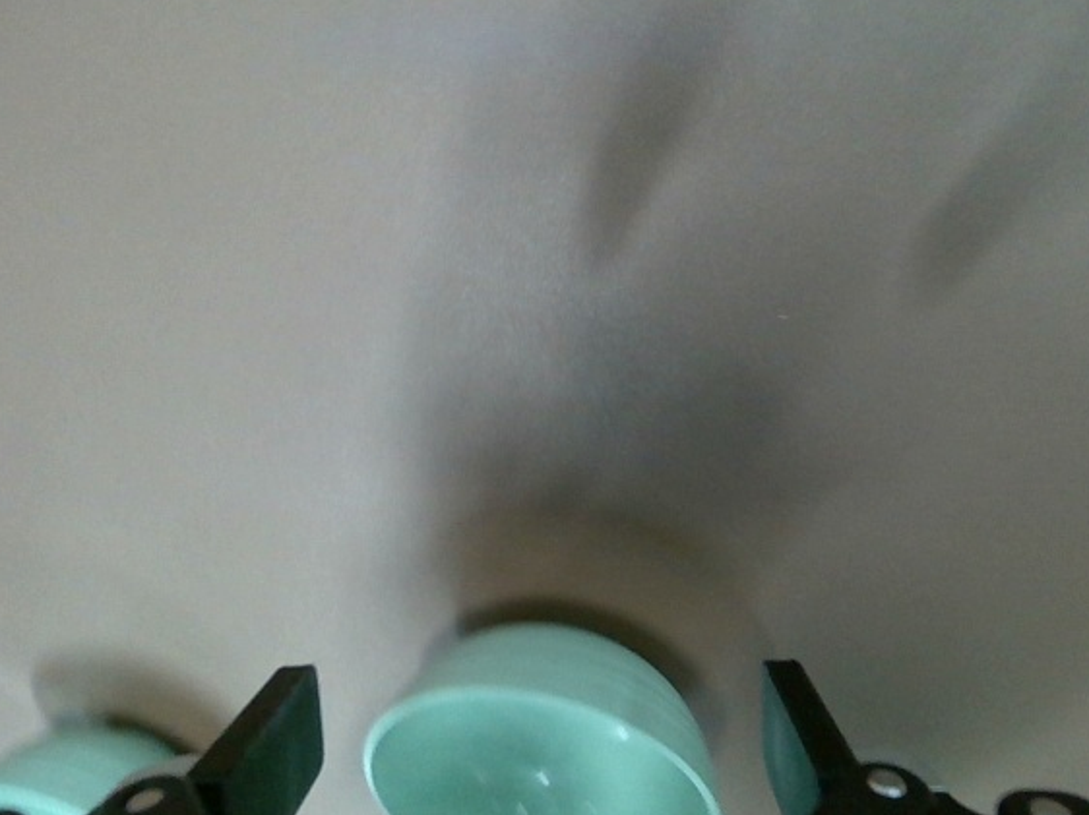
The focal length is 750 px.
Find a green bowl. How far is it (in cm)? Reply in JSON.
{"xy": [539, 746], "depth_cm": 30.4}
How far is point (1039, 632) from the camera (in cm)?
25.6
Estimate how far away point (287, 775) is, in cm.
13.2
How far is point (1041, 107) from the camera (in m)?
0.17
